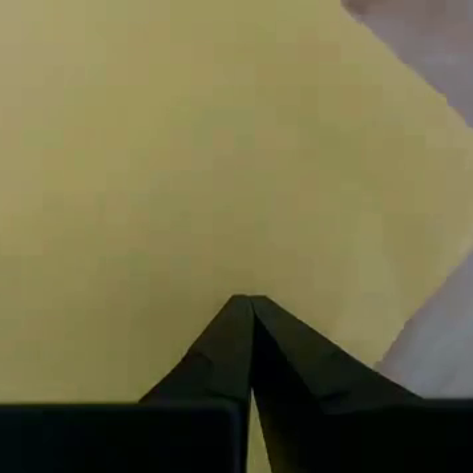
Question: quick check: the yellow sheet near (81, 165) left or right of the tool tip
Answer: Left, that's it.

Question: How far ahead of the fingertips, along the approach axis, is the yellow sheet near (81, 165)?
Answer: Roughly 0.6 in.

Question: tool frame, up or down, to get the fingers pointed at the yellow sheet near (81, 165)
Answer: It's up in the gripper's frame.

